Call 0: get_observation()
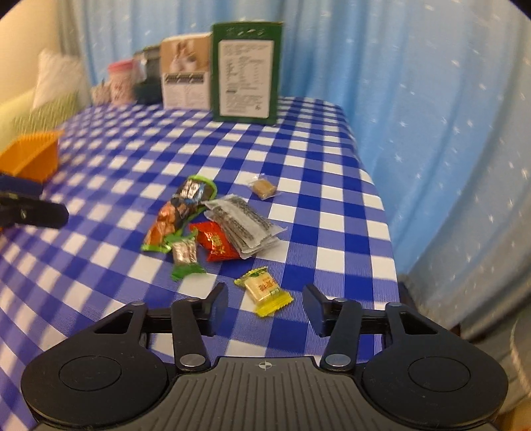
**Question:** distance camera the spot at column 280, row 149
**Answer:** Around 380 millimetres

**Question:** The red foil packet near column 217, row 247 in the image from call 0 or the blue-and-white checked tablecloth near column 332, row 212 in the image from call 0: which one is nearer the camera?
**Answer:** The red foil packet

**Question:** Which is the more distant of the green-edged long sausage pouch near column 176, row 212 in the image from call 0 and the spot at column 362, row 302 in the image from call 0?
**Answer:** The green-edged long sausage pouch near column 176, row 212 in the image from call 0

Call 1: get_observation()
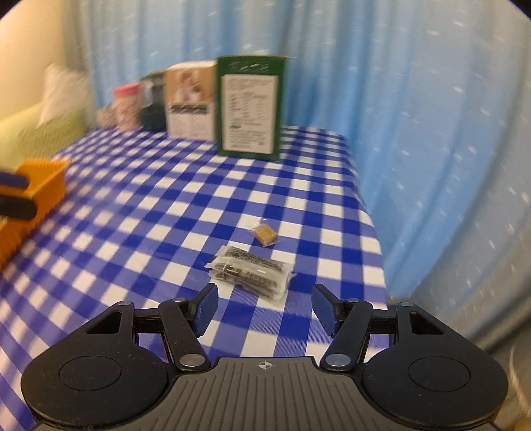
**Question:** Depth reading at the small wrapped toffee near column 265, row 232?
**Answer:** Around 315 millimetres

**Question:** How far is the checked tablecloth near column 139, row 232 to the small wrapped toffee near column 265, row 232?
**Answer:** Around 173 millimetres

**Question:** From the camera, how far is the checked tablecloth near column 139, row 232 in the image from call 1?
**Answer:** Around 314 millimetres

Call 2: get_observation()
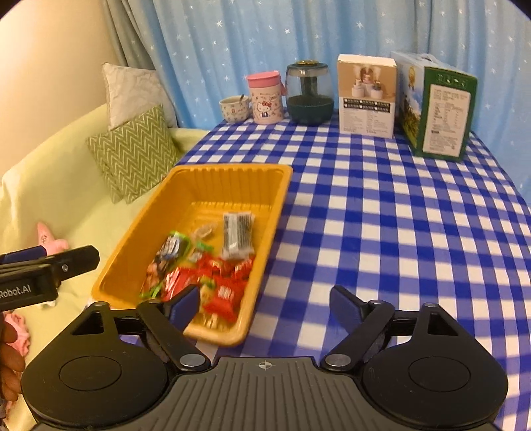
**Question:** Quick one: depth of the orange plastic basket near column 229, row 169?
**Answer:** Around 394 millimetres

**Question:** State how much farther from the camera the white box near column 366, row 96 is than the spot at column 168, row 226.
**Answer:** Around 78 millimetres

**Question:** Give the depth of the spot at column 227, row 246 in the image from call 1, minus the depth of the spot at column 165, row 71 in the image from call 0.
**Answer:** -194 millimetres

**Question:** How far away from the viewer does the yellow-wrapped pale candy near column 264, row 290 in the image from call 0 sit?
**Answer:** Around 196 millimetres

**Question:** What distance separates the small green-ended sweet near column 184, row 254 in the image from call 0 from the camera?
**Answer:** Around 208 millimetres

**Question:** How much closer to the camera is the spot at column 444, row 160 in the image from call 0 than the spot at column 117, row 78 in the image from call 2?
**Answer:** 341 millimetres

